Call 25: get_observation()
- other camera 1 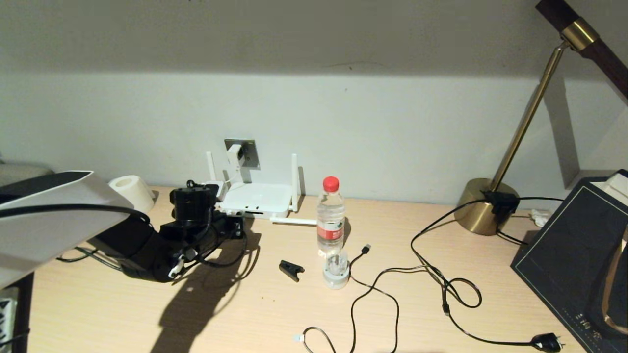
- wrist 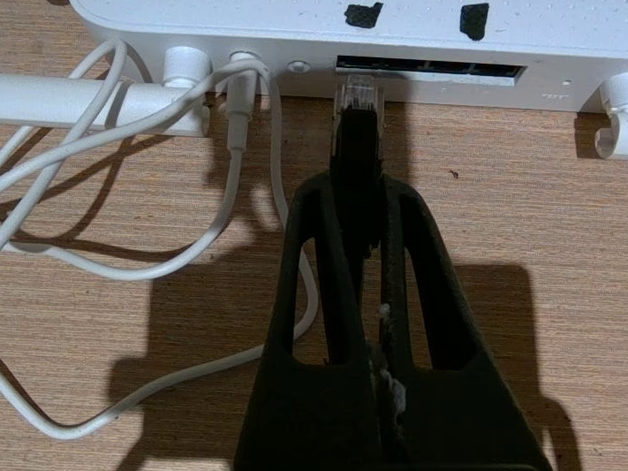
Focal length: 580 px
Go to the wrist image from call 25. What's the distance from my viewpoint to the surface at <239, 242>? Somewhere near 18.1 cm.
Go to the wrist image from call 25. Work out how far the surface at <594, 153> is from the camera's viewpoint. I'd estimate 19.3 cm.
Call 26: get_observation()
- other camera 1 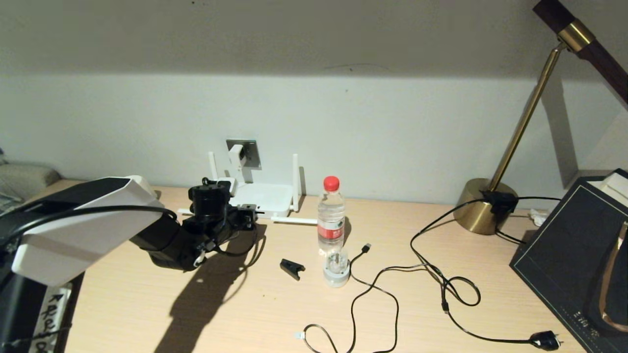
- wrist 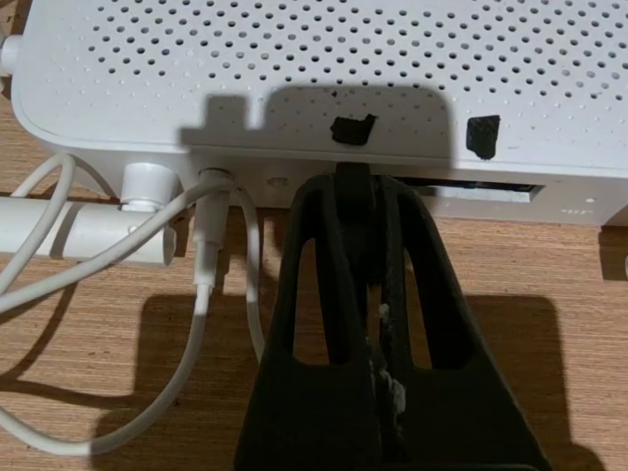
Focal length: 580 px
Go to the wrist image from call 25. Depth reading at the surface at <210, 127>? It's roughly 19.2 cm from the lens.
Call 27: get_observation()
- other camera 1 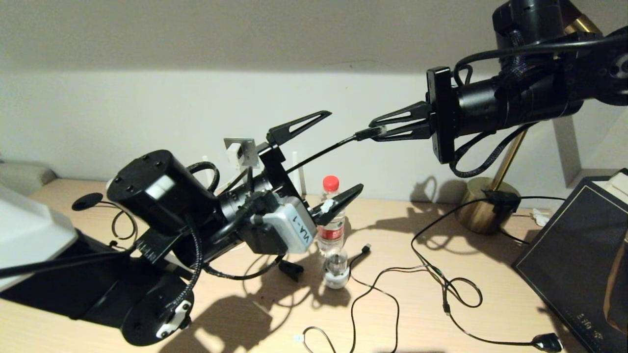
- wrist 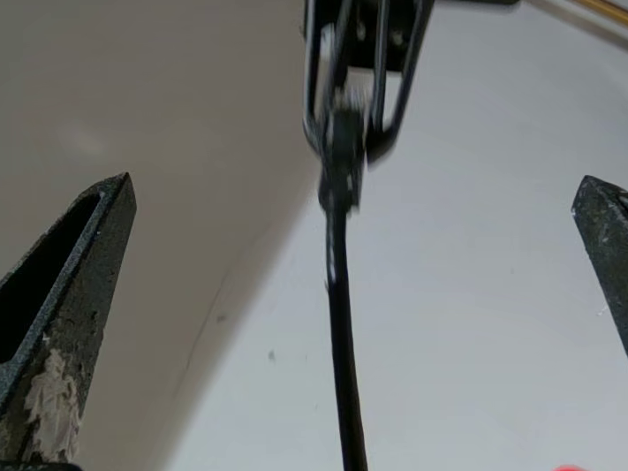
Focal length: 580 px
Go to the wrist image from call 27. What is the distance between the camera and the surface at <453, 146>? About 49.4 cm.
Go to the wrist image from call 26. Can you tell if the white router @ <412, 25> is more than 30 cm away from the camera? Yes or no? No
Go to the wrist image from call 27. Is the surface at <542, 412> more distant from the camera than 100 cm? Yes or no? No
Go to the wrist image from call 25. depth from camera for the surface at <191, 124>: I'd say 16.6 cm.
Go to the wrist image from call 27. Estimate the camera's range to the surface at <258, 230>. The camera is 44.1 cm from the surface at <258, 230>.
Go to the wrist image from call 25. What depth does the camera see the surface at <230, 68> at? About 16.5 cm.
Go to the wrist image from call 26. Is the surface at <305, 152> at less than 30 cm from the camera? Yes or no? Yes
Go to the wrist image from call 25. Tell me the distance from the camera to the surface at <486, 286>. 18.0 cm, roughly.
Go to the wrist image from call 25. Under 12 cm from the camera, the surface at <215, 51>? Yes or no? No
